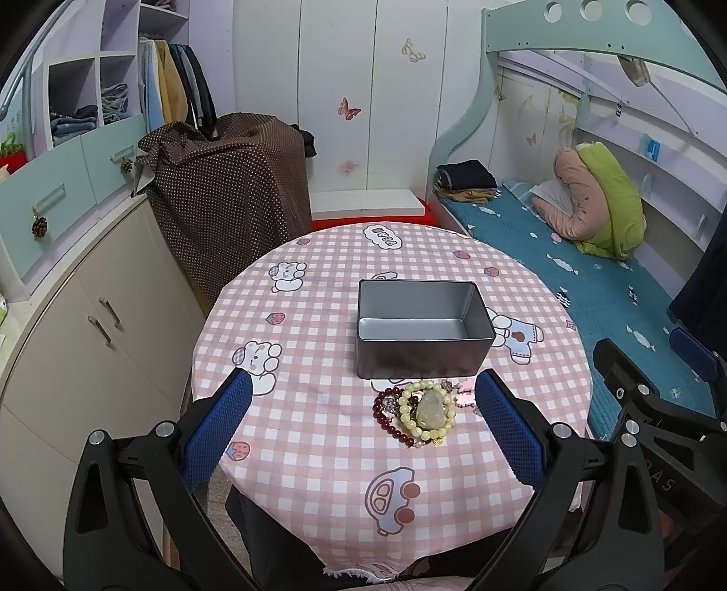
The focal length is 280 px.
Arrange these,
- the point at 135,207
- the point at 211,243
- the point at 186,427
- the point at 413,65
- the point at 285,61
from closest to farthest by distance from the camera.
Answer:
the point at 186,427 → the point at 135,207 → the point at 211,243 → the point at 285,61 → the point at 413,65

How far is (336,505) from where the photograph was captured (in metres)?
0.194

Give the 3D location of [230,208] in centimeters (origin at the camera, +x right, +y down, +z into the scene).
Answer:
(-43.1, -27.0, 80.0)

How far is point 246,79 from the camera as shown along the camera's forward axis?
1.058 meters

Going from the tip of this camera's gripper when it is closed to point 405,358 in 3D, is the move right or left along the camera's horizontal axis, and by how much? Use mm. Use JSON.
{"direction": "right", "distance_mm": 42}

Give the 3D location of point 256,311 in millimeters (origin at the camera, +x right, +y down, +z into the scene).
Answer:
(-155, 27, 381)

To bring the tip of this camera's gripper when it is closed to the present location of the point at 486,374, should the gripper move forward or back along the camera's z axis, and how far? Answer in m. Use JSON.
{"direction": "back", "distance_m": 0.028}

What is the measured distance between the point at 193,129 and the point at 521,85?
1840 mm

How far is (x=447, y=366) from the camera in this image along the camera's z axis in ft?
0.945

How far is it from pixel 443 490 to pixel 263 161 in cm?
87.4

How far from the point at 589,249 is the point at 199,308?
1919 mm

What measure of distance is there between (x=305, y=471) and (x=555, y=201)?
1.654 m

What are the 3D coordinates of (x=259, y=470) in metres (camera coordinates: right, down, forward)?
(-0.100, 0.170, 0.214)

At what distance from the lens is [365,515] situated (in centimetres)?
18.7

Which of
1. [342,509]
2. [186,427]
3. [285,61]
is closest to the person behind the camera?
[186,427]

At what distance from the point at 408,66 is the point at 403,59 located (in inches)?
1.95

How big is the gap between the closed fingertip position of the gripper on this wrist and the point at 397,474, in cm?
16.3

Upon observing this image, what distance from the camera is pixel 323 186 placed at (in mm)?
1556

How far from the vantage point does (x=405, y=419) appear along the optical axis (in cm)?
24.8

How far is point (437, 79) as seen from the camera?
3.900 feet

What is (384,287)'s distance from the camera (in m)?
0.335

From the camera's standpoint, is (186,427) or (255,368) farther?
(255,368)

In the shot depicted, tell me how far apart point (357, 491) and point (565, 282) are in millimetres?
1098

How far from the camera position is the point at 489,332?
27.7cm

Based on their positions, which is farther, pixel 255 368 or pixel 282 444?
pixel 255 368

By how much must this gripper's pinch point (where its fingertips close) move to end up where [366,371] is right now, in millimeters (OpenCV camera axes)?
(3, 50, 162)

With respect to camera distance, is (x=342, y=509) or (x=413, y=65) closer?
(x=342, y=509)
